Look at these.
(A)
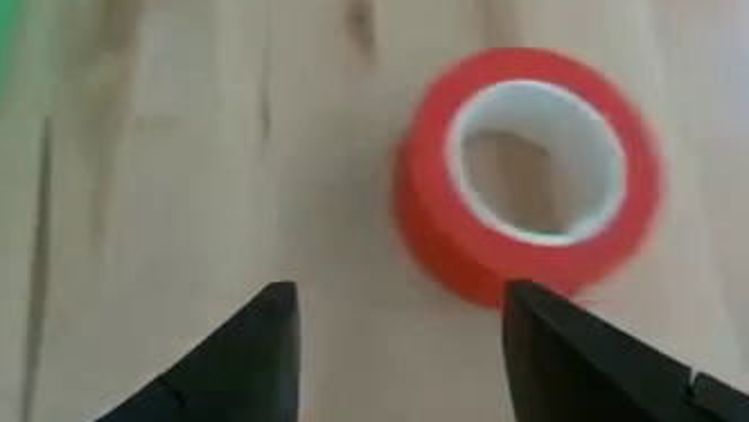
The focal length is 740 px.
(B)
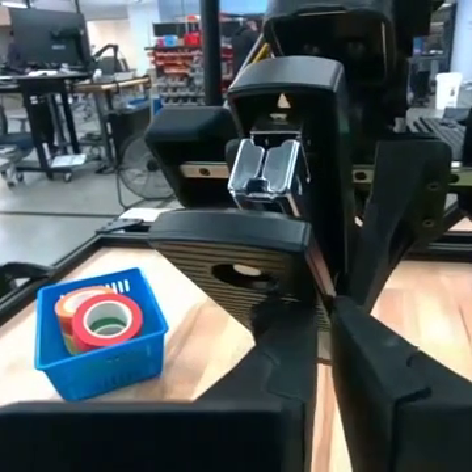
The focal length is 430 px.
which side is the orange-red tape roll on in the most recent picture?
left
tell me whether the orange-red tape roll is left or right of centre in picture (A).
right
